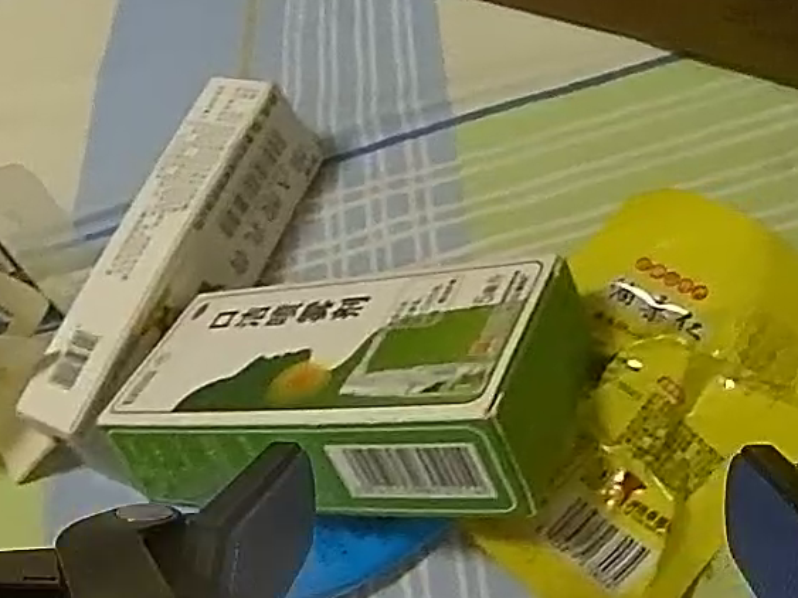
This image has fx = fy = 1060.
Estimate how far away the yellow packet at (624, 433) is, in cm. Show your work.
Physical size ≈ 10.5 cm
Endpoints: (508, 568), (786, 246)
Apparent size = √((786 − 508)² + (568 − 246)²) = 425 px
Distance = focal length × physical size ÷ apparent size = 1060 × 10.5 ÷ 425 = 26.2 cm
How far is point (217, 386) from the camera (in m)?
0.249
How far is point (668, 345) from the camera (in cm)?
25.4
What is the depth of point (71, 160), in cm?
38.9
